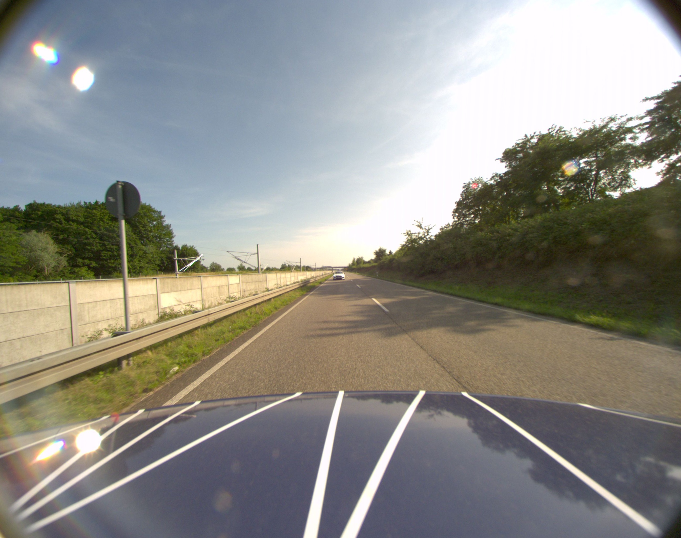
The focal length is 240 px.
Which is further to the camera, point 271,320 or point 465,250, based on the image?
point 465,250

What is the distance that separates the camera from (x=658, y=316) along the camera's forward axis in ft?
21.3

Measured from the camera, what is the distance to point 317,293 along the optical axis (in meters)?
17.2

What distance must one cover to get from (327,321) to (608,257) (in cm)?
1307

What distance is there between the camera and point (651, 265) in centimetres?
922

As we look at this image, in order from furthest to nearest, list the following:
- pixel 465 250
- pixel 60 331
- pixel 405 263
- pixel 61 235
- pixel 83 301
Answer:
1. pixel 61 235
2. pixel 405 263
3. pixel 465 250
4. pixel 83 301
5. pixel 60 331

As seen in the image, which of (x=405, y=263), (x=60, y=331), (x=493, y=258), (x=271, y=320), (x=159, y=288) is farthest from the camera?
(x=405, y=263)

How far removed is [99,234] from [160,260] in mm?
17687

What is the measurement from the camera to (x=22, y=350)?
9001 mm

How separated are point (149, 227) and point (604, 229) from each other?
83531mm

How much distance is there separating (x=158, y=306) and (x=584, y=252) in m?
24.5

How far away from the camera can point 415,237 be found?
4069 cm

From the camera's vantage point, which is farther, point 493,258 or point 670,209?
point 493,258

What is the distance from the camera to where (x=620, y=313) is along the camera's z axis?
23.7 ft

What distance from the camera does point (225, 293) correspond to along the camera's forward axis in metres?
24.9

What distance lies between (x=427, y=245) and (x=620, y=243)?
2264 centimetres

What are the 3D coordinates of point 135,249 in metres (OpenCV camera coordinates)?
(-50.30, -5.49, 58.28)

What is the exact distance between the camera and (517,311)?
792 centimetres

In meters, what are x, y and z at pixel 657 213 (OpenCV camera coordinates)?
(12.75, -2.37, 9.67)

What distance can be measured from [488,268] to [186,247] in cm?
8615

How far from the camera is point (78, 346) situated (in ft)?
35.6

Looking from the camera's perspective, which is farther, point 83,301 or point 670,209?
point 83,301

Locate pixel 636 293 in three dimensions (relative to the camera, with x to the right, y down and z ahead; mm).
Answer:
(9709, 708, 7880)
